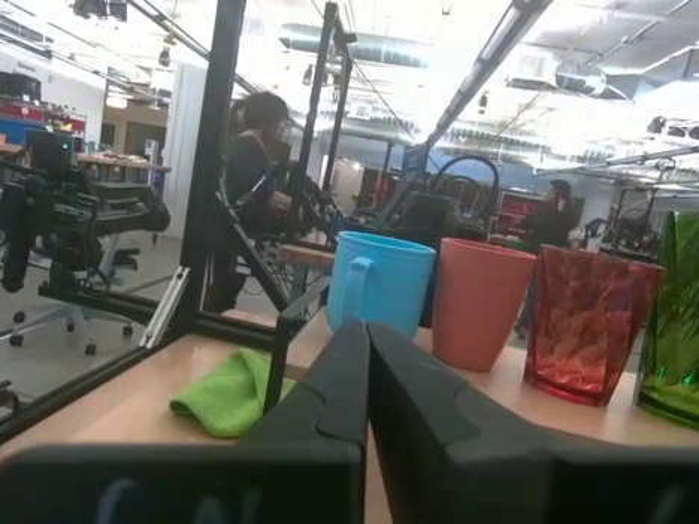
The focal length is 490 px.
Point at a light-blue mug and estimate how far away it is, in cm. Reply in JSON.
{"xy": [381, 273], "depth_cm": 38.6}
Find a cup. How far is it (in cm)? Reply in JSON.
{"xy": [484, 270], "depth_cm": 39.7}
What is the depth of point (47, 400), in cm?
51.1
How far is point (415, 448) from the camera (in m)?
0.07
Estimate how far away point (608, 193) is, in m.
4.57
